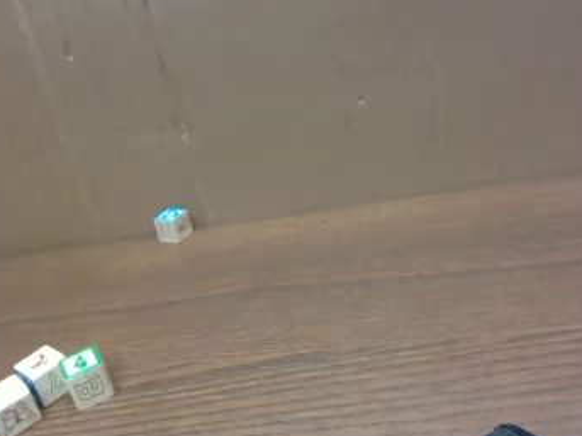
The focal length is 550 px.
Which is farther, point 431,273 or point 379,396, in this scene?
point 431,273

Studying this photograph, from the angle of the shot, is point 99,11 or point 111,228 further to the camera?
point 111,228

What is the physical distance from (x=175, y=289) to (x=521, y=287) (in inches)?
11.65

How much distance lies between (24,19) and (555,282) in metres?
0.558

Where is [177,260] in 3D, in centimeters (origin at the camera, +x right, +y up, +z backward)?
(-12.3, -4.6, -58.0)

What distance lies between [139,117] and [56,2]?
143mm

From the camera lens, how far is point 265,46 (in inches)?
22.20

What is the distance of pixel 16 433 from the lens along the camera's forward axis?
0.362m

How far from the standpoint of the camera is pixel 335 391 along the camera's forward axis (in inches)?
14.21

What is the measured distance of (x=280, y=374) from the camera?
0.384 metres

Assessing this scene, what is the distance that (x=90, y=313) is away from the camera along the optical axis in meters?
0.506

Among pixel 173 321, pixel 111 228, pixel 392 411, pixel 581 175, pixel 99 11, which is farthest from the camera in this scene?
pixel 111 228

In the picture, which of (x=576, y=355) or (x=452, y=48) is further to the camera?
(x=452, y=48)

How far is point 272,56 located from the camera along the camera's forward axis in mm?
568

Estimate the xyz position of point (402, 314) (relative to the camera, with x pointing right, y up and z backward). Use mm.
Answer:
(83, -73, -426)

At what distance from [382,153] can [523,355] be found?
0.943ft

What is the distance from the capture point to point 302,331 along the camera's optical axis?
1.402ft

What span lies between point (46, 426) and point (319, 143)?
0.385m

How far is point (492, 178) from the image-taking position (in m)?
0.608

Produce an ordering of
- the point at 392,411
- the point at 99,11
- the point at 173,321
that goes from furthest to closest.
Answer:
the point at 99,11 > the point at 173,321 > the point at 392,411

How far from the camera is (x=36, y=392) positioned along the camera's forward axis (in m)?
0.374

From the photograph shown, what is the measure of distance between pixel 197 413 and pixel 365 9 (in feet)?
1.309

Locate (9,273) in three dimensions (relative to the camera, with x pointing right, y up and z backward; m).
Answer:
(-0.341, -0.067, -0.625)
